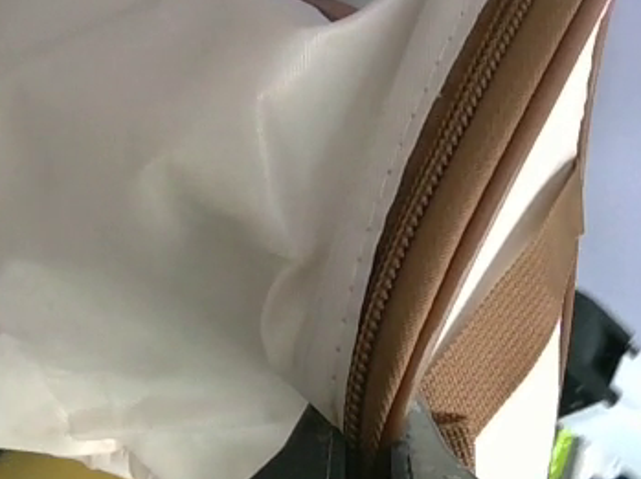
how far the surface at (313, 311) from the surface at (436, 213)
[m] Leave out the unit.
0.024

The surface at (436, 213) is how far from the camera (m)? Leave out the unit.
0.099

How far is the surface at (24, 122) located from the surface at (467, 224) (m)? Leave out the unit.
0.086

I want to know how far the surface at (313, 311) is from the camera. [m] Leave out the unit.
0.109

